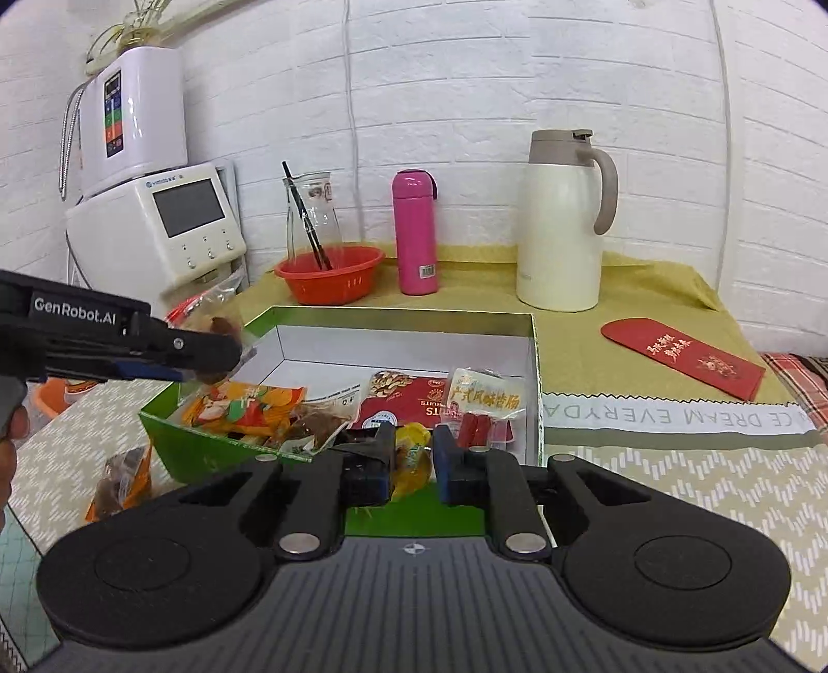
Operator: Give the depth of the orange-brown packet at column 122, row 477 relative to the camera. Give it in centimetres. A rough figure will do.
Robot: Around 21 centimetres.
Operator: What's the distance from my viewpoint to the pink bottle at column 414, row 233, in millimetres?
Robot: Around 591 millimetres.
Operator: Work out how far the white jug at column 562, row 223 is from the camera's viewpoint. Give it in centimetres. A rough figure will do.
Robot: Around 49 centimetres.
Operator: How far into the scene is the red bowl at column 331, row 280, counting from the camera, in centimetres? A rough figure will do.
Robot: Around 57 centimetres.
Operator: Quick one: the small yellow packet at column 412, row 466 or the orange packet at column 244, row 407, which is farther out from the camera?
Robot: The orange packet.
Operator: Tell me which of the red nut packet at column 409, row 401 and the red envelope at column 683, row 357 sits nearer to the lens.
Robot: The red nut packet.
